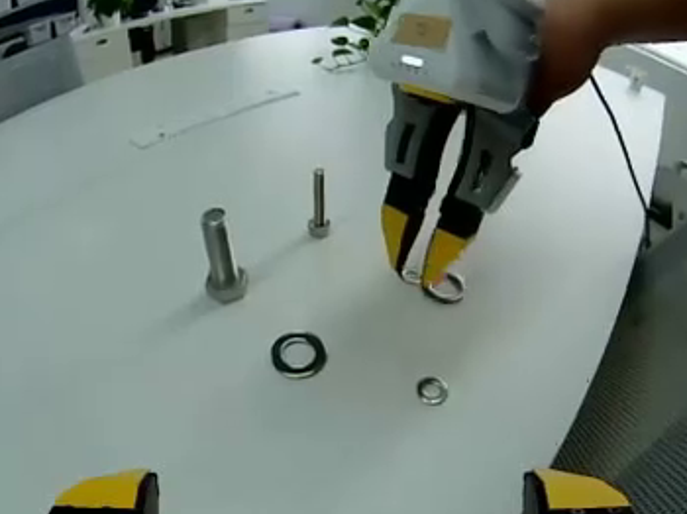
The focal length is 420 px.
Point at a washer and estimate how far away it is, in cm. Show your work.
Position in the image: (291, 338)
Opposite edges: (271, 355), (326, 355)
Size in pixels = 326 - 271 = 55 px
True size ≈ 3.5 cm
Depth = focal length · true size / size in pixels = 420 · 3.5 / 55 = 26.7 cm
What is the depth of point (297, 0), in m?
3.022
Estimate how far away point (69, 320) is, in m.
0.274
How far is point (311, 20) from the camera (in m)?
3.081
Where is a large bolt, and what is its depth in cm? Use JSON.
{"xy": [224, 283], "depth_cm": 28.5}
